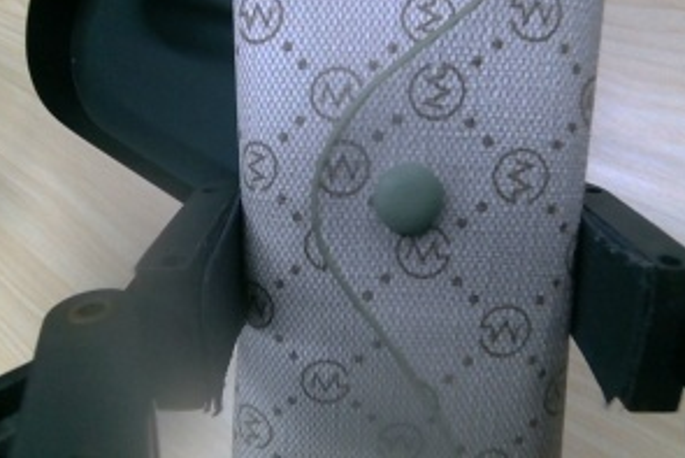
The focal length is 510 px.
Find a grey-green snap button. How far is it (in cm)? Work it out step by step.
Position in the image: (409, 196)
Endpoints: (384, 173), (433, 222)
Apparent size = sqrt((433 - 384)^2 + (222 - 173)^2) = 69 px
True size: about 1.0 cm
Distance from the camera = focal length * true size / apparent size = 510 * 1.0 / 69 = 7.4 cm
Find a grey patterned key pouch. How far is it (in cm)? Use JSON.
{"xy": [416, 45], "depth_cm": 7.0}
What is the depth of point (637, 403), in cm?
6.9
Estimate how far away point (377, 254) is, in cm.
7.5
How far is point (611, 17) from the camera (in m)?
0.189
